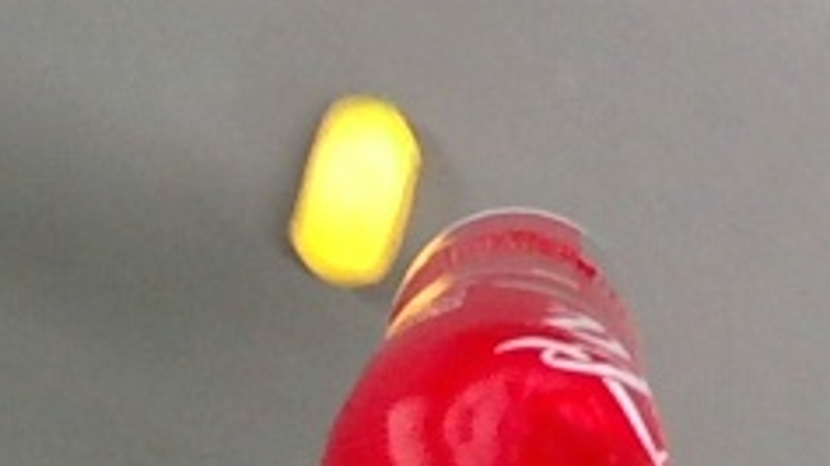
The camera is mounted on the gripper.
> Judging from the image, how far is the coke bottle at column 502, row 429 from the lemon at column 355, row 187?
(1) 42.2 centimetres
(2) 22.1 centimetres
1
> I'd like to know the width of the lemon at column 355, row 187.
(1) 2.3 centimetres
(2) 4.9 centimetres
2
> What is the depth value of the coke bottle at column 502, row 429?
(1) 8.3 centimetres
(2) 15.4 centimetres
2
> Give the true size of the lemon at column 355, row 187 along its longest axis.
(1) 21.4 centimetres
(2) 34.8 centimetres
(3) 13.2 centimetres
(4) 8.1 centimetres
4
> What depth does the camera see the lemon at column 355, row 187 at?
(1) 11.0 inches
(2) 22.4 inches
2
